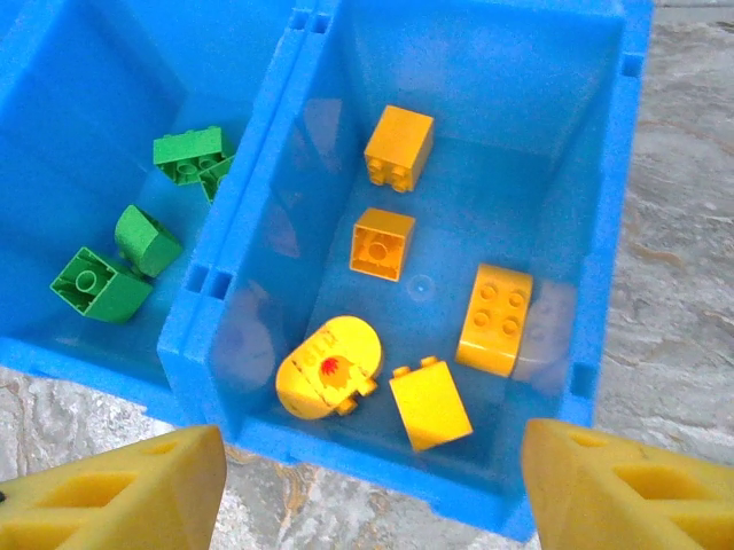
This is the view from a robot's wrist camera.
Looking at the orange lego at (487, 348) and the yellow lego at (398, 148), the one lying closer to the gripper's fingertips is the orange lego.
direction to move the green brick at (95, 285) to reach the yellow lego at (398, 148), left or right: right
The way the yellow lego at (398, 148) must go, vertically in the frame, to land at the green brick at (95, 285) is down.
